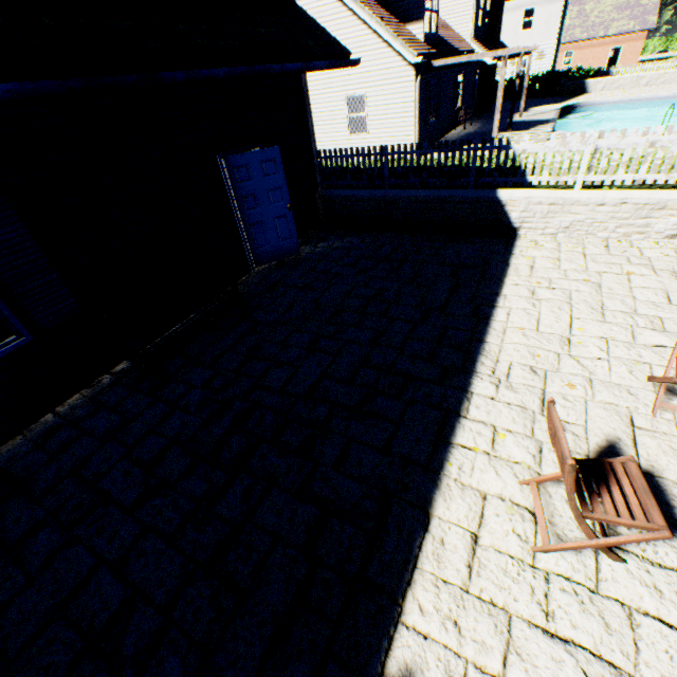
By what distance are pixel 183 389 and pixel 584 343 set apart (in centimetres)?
530

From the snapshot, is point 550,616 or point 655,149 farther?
point 655,149

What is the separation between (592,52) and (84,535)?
64762 mm

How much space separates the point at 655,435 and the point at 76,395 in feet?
22.7

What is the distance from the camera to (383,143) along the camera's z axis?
1499cm

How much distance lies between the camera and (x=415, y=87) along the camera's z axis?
523 inches

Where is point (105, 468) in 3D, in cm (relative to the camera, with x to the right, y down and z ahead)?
(-258, 143, 374)

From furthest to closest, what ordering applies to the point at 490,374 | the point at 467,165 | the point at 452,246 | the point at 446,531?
the point at 467,165 → the point at 452,246 → the point at 490,374 → the point at 446,531

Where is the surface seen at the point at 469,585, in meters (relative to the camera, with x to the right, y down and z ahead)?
(0.96, 1.82, 2.49)

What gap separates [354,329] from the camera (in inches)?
205

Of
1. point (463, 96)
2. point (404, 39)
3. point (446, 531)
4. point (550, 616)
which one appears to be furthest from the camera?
point (463, 96)

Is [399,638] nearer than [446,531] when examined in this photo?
Yes

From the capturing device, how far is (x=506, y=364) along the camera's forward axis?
421cm

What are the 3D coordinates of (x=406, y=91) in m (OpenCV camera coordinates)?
(2.71, -9.82, 13.46)

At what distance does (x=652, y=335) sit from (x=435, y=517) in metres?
3.78

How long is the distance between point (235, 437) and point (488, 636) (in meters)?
2.83

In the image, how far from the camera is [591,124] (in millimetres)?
21125

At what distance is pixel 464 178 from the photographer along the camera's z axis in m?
10.0

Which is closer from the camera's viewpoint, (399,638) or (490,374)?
(399,638)

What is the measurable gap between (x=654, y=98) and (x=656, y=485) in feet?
94.0

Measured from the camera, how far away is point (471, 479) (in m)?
3.11

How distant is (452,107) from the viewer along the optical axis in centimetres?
1823

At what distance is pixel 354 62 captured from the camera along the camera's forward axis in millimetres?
6758
